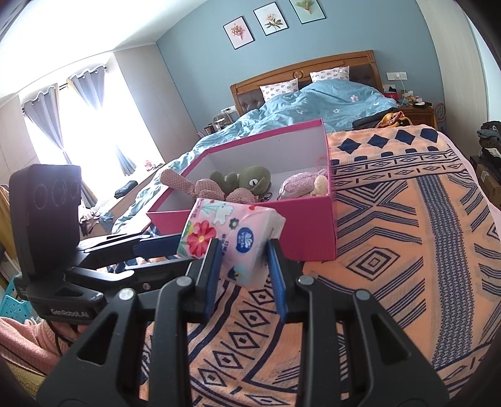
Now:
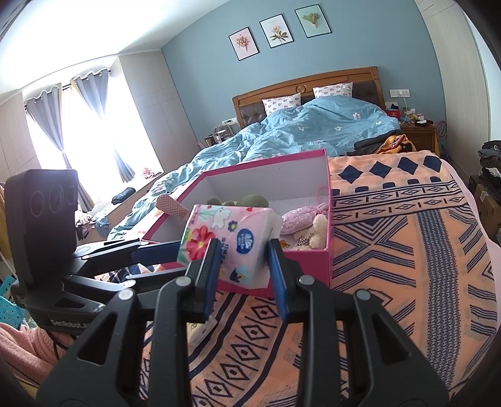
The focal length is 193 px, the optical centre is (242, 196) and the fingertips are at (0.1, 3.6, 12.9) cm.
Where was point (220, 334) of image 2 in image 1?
[227, 302]
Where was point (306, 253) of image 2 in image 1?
[309, 201]
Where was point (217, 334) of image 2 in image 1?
[224, 302]
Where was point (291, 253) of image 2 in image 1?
[294, 201]
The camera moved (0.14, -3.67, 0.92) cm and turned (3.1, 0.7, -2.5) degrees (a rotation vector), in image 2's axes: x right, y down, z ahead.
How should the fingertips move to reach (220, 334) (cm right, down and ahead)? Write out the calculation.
Match in image 1: (227, 302)
Lens distortion: too large to triangulate
Estimated depth ≈ 21.2 cm
Right of the camera ≈ -3.0 cm
Down from the camera ≈ 18.9 cm
Offset = (right, down, depth) - fingertips = (-3.0, 18.9, 21.2) - (0.1, 3.6, 12.9) = (-3.1, 15.3, 8.3) cm
Is that point where the fingertips would close? no
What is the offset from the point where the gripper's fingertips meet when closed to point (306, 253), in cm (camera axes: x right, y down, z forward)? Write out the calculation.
Match in image 1: (309, 201)
Lens distortion: too large to triangulate
Estimated depth ≈ 16.5 cm
Right of the camera ≈ 5.8 cm
Down from the camera ≈ 5.3 cm
Offset = (right, down, depth) - fingertips = (5.8, 5.3, 16.5) - (0.1, 3.6, 12.9) = (5.7, 1.7, 3.6) cm
Is that point where the fingertips would close? no
